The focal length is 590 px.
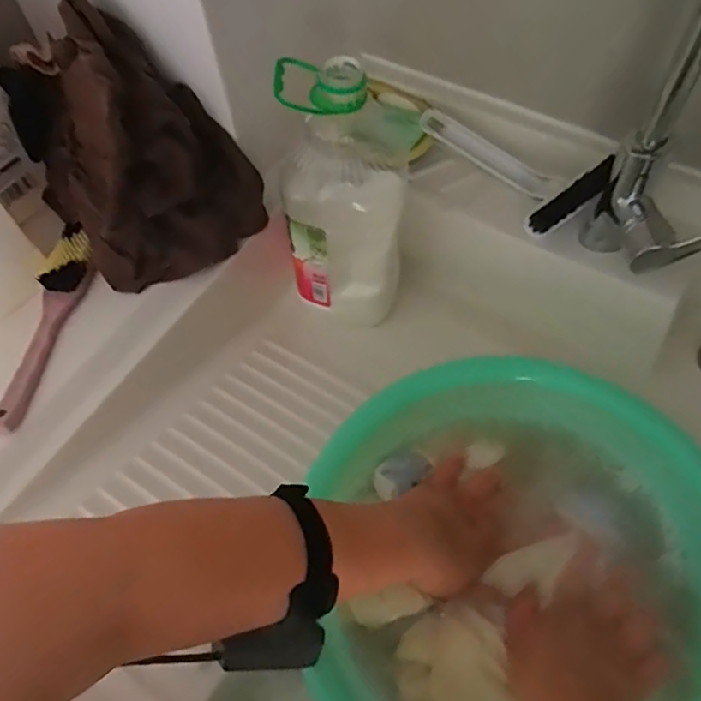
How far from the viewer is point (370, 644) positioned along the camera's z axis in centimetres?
47.0

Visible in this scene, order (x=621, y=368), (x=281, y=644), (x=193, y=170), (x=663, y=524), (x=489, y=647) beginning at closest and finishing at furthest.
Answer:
1. (x=281, y=644)
2. (x=489, y=647)
3. (x=663, y=524)
4. (x=193, y=170)
5. (x=621, y=368)

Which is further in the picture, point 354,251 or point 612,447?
point 354,251

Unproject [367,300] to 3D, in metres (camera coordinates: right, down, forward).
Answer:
(0.018, -0.055, 0.648)

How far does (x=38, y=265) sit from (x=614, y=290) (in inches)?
22.58

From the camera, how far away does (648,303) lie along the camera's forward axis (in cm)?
59.2

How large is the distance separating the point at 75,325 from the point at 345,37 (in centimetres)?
44.1

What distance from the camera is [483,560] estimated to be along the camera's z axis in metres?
0.503

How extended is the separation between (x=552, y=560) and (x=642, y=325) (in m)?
0.259

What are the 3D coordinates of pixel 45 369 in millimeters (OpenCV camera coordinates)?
(-278, 18, 538)

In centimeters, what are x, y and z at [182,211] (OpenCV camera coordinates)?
(-16.2, -13.4, 56.9)

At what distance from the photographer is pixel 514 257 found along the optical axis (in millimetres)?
637

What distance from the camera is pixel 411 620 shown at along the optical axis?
473 millimetres

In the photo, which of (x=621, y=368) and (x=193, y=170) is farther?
(x=621, y=368)

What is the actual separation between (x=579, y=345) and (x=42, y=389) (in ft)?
1.761

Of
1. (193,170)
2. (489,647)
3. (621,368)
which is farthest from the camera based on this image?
(621,368)

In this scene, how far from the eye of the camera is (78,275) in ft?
1.886

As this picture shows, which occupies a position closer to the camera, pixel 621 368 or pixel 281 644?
pixel 281 644

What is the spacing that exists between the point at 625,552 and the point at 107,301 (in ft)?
1.727

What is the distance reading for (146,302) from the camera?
1.907ft

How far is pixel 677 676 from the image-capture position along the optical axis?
435mm

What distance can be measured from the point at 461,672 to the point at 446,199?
46.0cm

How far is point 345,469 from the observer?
1.672ft
